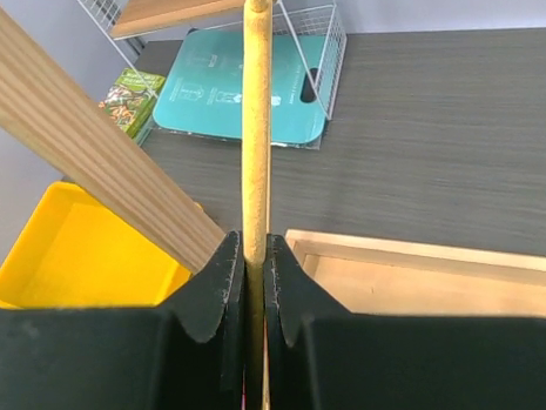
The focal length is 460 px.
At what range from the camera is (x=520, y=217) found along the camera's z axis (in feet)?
1.92

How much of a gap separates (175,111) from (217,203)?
184 millimetres

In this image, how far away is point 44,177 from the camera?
97.0cm

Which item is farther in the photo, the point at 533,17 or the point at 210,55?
the point at 210,55

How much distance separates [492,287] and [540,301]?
51 millimetres

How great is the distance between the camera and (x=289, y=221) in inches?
28.02

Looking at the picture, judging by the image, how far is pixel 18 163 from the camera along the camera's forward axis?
91.4 centimetres

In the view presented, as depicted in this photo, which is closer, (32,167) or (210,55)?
(210,55)

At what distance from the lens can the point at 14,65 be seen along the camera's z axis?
24.0cm

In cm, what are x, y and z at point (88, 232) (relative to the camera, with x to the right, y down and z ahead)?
(-34.9, 5.1, 86.3)

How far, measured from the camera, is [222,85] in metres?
0.83

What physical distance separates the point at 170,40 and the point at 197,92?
339mm

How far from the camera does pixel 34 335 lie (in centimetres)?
3.3

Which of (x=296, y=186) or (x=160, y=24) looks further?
(x=296, y=186)

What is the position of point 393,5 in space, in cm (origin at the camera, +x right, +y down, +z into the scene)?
(20.9, -34.5, 78.1)

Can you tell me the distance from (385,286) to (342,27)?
1.649ft

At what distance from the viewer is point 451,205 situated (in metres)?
0.63

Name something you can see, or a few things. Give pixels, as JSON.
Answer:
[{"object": "hanger", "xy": [257, 81]}]
